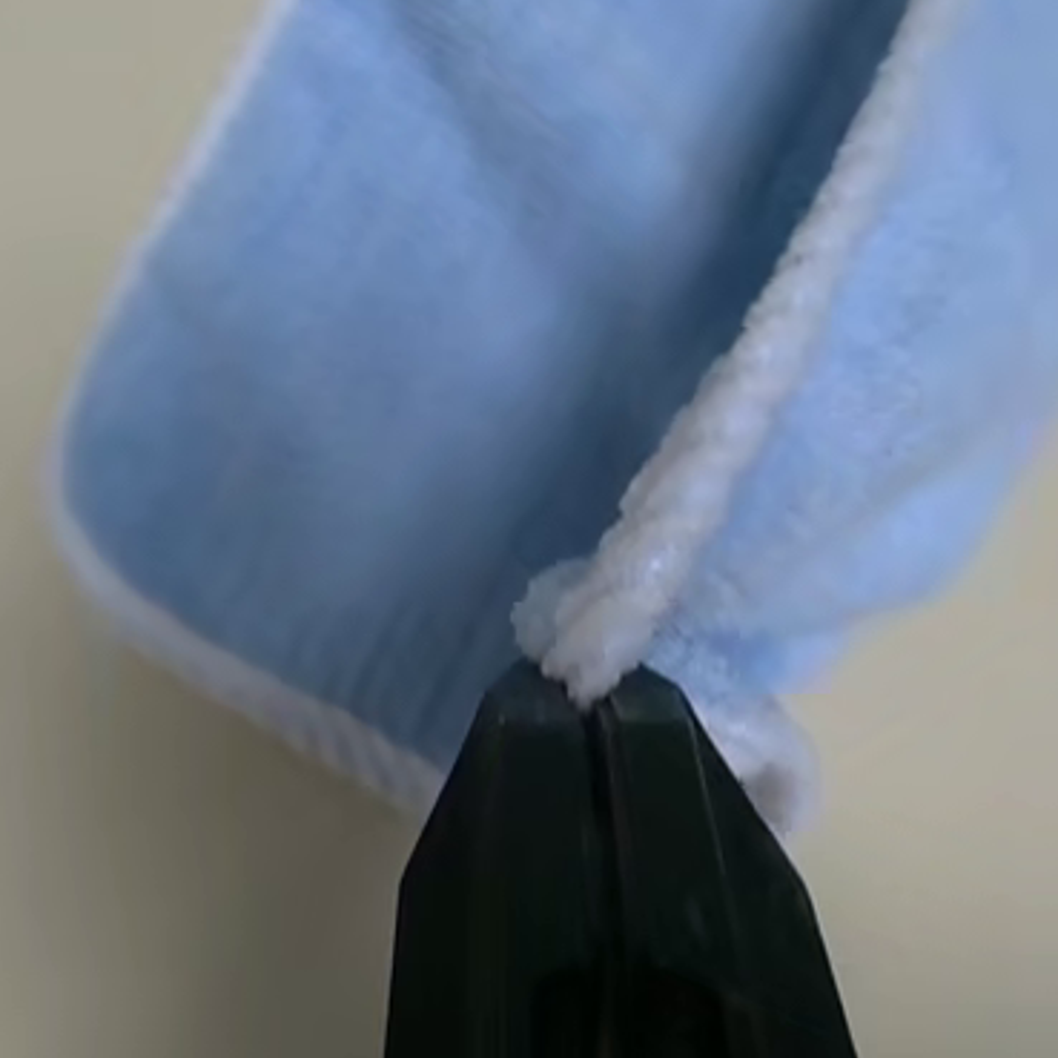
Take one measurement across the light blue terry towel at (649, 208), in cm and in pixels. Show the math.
Actual size: about 14.9 cm
Opposite edges: (277, 5), (1044, 424)
Apparent size = sqrt((1044 - 277)^2 + (424 - 5)^2) = 874 px
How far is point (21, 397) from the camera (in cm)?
20.0
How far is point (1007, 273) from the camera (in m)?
0.166
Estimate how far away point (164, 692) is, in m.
0.195
